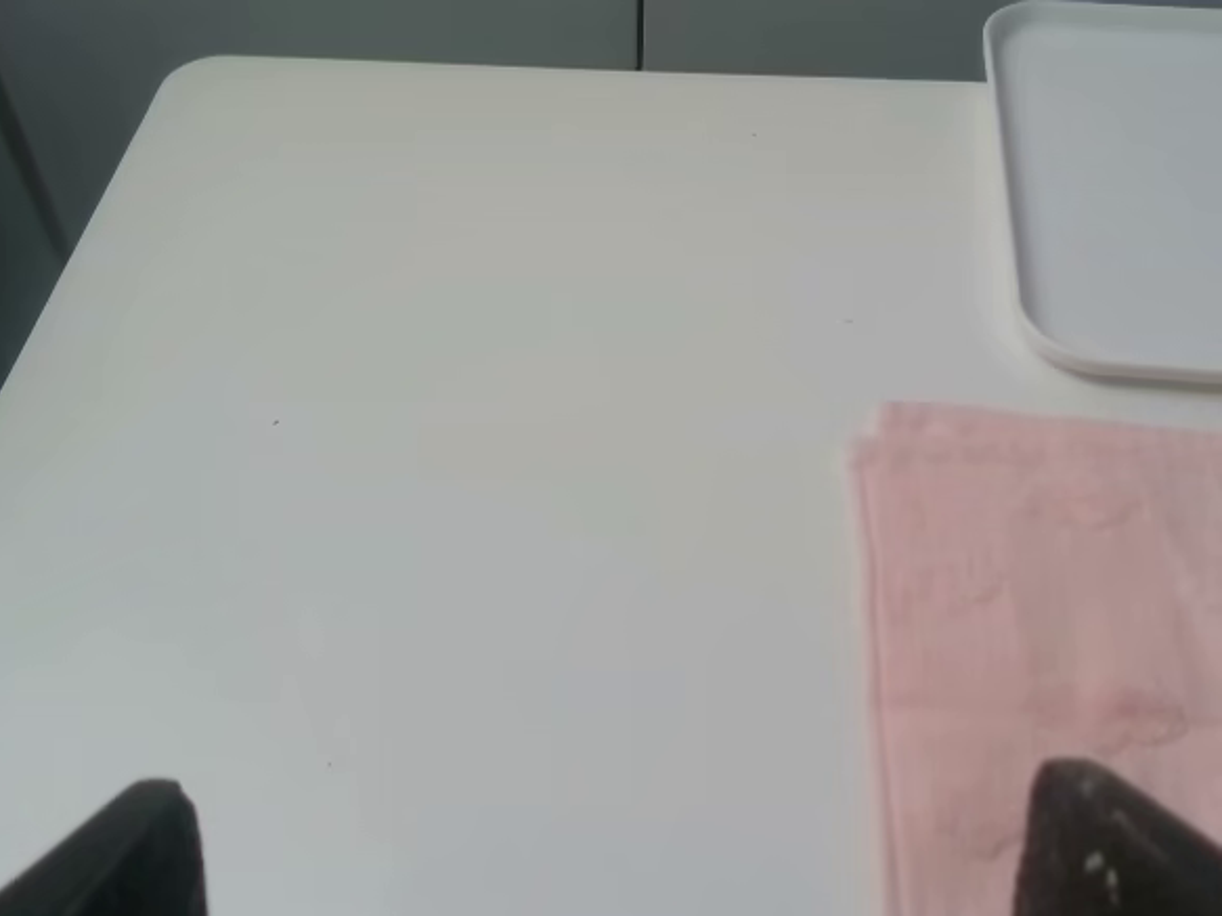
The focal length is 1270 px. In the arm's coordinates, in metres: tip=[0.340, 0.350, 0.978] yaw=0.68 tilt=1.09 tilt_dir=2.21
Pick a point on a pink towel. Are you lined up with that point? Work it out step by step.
Pink towel: at (1034, 631)
Going straight down, the gripper lands: below the picture
Gap right in the picture ≈ 0.161 m
Gap up in the picture ≈ 0.167 m
Picture right, in the arm's axes = (cos(yaw), sin(yaw)) = (cos(0.68), sin(0.68)) = (0.778, 0.629)
Picture up, in the arm's axes = (-sin(yaw), cos(yaw)) = (-0.629, 0.778)
Move = gap right × picture right + gap up × picture up = 0.161 × (0.778, 0.629) + 0.167 × (-0.629, 0.778) = (0.020, 0.231) m
Target = tip + move = (0.340, 0.350) + (0.020, 0.231) = (0.360, 0.581) m
Distance to move = √(0.020² + 0.231²) = 0.232 m
Lined up (within 0.02 m)? 0.232 ≥ 0.02, so no
